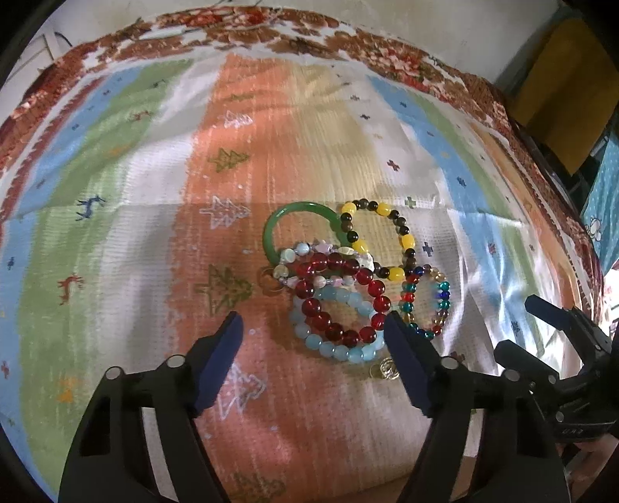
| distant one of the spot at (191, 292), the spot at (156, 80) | the spot at (156, 80) |
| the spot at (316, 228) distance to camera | 7.9 inches |
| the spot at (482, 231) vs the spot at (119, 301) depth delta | 5.7 inches |
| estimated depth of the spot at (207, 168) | 7.9 inches |
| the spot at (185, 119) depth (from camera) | 8.8 inches |
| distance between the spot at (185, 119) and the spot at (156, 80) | 6.9 inches |
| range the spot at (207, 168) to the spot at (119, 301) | 5.7 inches |
